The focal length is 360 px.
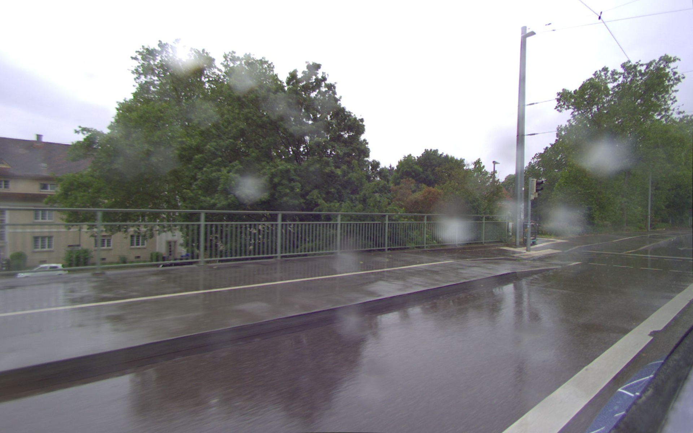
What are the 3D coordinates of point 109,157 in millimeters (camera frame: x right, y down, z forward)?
(-15509, -3522, 23931)

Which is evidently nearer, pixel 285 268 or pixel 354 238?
pixel 285 268

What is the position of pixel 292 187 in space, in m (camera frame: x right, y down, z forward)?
(-2.00, -0.96, 14.65)

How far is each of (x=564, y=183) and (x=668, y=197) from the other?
75.9 feet

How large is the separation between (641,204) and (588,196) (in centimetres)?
1192

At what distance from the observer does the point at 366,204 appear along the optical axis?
545 inches

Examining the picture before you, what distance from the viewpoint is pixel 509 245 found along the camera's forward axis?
17.1 m

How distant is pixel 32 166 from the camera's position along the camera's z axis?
4220 centimetres

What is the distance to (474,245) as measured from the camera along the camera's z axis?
607 inches

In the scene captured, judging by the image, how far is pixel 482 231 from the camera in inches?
668

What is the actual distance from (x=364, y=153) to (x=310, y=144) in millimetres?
4775

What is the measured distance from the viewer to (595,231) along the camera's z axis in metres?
27.2

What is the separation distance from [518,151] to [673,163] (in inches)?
547

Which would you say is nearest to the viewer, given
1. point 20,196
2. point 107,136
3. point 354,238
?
point 354,238

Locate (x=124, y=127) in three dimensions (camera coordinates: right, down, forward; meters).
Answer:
(-15.64, -5.90, 25.75)

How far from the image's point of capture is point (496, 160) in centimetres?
2226

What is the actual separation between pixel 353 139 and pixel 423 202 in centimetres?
619

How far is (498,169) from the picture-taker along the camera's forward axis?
18722mm

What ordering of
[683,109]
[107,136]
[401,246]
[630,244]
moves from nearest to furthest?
[401,246]
[630,244]
[107,136]
[683,109]

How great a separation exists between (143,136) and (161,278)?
64.9ft

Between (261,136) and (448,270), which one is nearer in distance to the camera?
(448,270)

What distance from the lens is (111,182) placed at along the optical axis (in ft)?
82.3

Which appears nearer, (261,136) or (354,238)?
(354,238)
